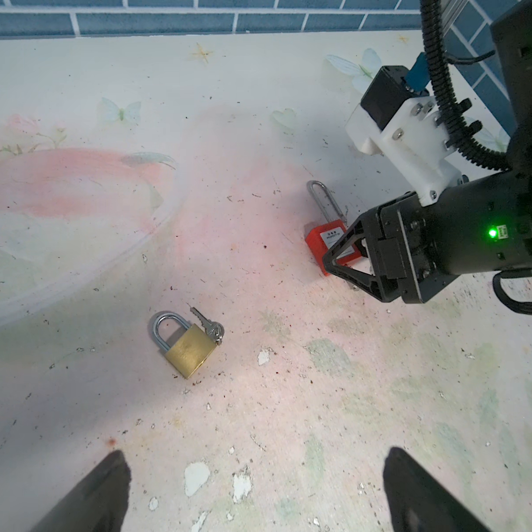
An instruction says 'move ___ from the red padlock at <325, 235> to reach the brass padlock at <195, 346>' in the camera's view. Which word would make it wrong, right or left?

right

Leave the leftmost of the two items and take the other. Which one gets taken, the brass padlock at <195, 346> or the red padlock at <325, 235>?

the red padlock

